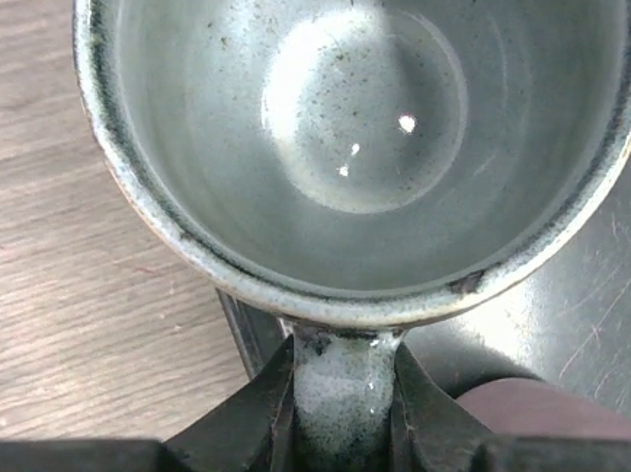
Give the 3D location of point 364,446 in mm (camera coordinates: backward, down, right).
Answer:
(-105, 40, 9)

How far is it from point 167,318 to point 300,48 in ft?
0.365

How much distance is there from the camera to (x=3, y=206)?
192 millimetres

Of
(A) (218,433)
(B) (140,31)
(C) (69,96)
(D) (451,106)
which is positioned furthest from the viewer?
(C) (69,96)

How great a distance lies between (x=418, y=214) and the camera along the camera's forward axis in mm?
126

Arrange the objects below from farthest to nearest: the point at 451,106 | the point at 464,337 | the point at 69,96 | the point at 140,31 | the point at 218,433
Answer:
the point at 464,337, the point at 69,96, the point at 451,106, the point at 140,31, the point at 218,433

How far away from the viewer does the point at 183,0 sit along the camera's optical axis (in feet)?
0.369

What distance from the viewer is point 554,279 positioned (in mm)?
223

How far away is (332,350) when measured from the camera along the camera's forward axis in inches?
4.23

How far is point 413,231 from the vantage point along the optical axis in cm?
12.2

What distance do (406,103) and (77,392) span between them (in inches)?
5.86

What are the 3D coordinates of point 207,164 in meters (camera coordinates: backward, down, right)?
(-0.117, -0.014, -0.022)

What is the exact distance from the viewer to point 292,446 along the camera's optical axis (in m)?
0.099

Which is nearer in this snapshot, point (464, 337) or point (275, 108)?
point (275, 108)

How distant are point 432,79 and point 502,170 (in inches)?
1.11

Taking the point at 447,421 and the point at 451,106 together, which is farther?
the point at 451,106

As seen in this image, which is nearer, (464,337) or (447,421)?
(447,421)

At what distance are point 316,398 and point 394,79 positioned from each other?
0.073 m

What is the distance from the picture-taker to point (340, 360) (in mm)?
107

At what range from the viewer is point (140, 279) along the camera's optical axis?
0.199 m

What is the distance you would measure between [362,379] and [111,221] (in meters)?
0.123

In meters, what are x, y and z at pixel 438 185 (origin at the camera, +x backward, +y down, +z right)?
(-0.129, -0.011, 0.028)
